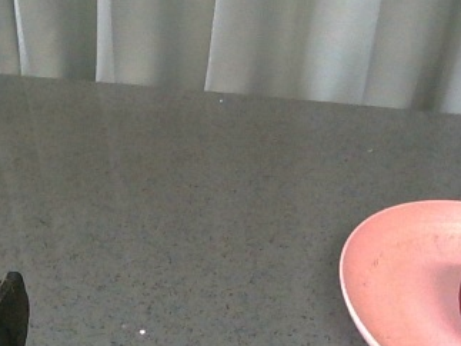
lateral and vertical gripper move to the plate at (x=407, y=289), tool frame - right: 15.4 cm, then down: 22.8 cm
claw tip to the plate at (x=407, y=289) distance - 38.0 cm
